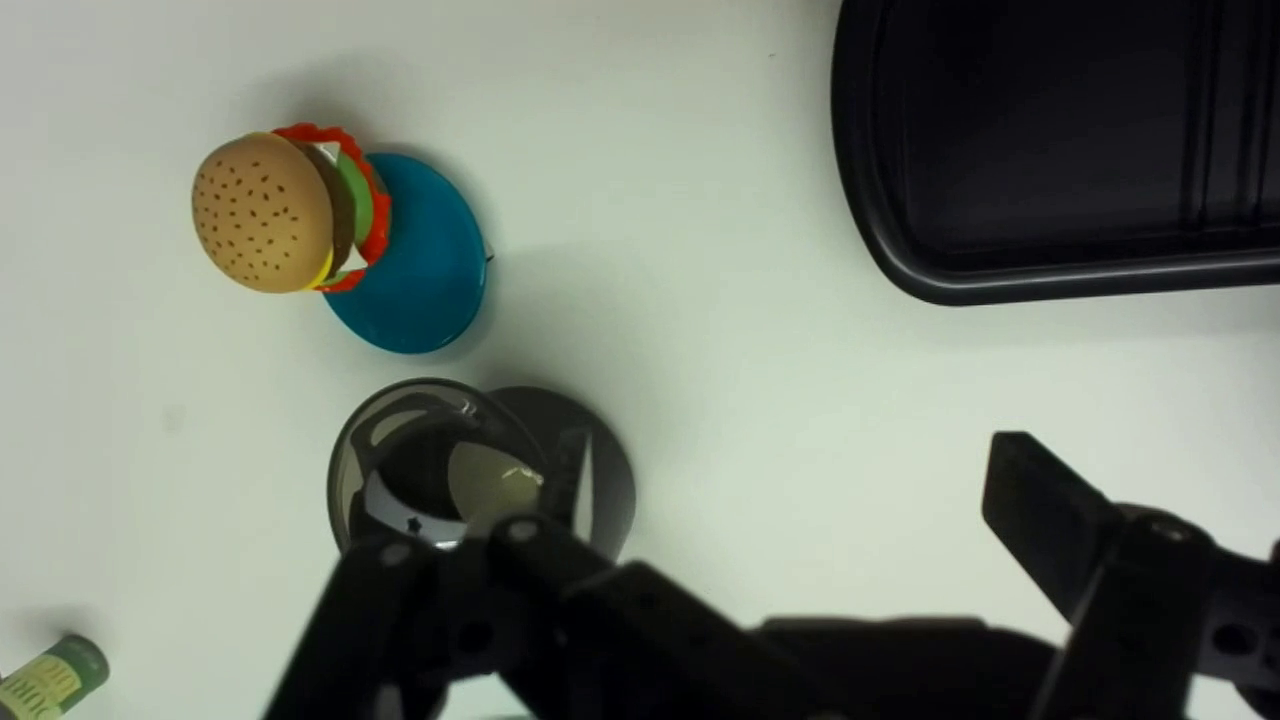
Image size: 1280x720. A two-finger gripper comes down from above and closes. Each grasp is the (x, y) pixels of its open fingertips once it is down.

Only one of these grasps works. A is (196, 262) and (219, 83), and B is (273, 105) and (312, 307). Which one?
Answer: B

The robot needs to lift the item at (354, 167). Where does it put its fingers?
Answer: [[289, 300], [315, 119]]

